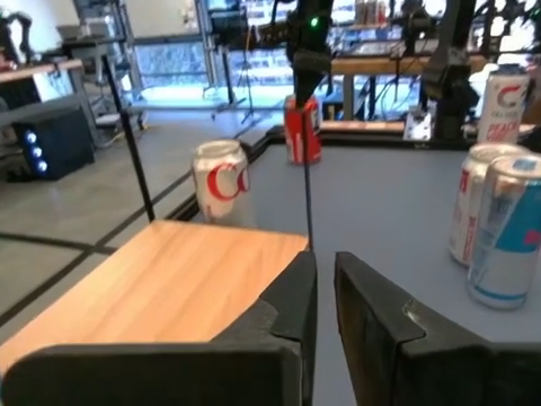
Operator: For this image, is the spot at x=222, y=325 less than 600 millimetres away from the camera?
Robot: Yes.
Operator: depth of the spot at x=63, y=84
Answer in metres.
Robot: It's 3.437 metres away.
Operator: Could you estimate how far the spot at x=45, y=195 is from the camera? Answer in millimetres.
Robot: Roughly 2804 millimetres from the viewpoint.
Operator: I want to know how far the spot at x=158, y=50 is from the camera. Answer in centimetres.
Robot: Around 482.6 centimetres.
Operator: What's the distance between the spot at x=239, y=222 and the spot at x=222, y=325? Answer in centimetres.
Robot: Best guess: 17.0 centimetres.
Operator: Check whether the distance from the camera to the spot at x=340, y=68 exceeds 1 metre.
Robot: Yes.
